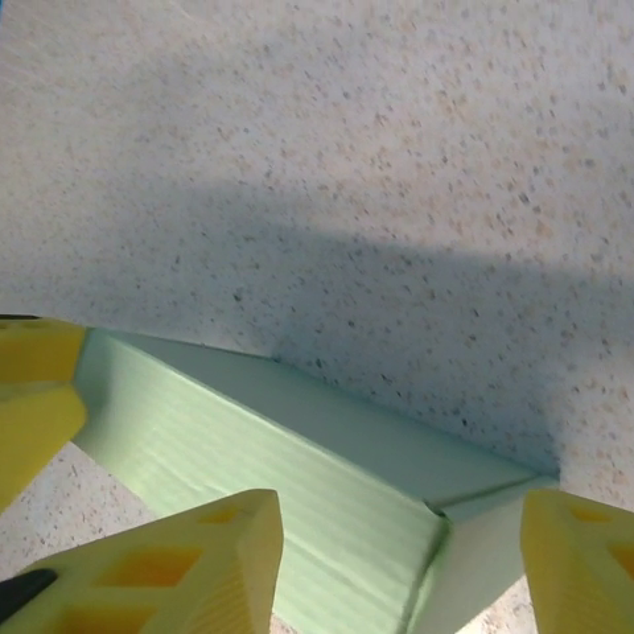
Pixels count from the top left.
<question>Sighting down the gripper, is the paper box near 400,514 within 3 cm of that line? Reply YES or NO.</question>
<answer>YES</answer>
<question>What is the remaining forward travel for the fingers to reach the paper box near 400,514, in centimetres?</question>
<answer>1.6 cm</answer>
